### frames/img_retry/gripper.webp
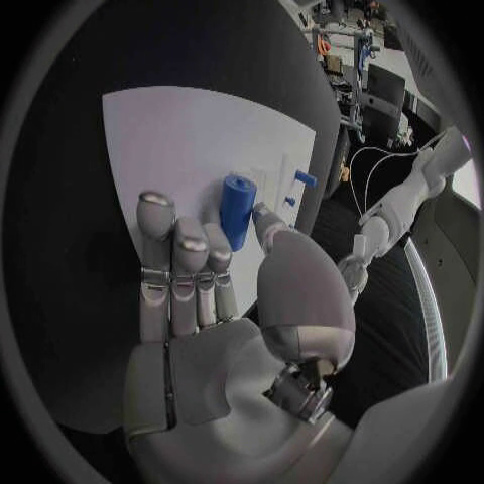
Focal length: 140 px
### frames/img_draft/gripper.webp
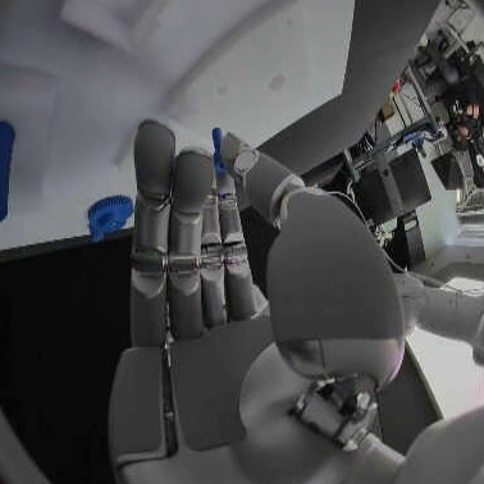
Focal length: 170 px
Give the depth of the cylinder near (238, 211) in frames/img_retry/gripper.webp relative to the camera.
~5.0 inches
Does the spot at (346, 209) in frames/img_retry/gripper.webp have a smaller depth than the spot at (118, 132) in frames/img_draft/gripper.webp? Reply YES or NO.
NO
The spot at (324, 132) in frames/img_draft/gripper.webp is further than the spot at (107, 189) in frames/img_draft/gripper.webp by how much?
~5.5 inches
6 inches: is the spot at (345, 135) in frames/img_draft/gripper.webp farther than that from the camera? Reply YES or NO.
YES
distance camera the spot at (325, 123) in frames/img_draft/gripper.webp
~10.1 inches
